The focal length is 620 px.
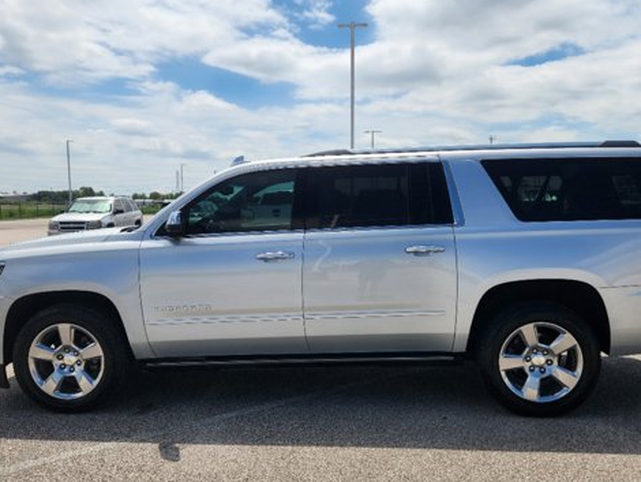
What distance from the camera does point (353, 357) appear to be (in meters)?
4.41

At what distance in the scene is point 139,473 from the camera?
11.6ft

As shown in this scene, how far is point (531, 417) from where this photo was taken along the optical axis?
4236 mm

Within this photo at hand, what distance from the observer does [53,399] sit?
448 cm

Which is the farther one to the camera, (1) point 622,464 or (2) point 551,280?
(2) point 551,280

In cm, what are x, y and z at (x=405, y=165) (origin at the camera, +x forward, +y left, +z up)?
(450, -62, 54)

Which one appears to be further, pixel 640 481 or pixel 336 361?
pixel 336 361

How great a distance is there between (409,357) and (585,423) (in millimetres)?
1254

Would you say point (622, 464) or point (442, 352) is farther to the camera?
point (442, 352)

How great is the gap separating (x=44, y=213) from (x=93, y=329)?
59767 millimetres

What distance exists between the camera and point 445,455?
3674 millimetres

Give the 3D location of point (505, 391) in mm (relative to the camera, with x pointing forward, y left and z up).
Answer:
(4205, -1269, -1030)

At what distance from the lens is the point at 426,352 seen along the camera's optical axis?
4.37 metres

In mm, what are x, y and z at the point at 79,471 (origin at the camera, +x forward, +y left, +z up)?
(3567, 1379, -1323)

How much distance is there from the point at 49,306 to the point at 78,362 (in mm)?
469

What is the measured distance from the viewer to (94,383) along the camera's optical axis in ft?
14.7

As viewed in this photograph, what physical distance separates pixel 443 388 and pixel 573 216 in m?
1.70

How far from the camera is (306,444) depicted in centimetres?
387

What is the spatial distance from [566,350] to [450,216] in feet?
3.98

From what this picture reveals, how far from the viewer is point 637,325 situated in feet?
13.8

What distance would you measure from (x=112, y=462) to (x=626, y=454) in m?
3.06
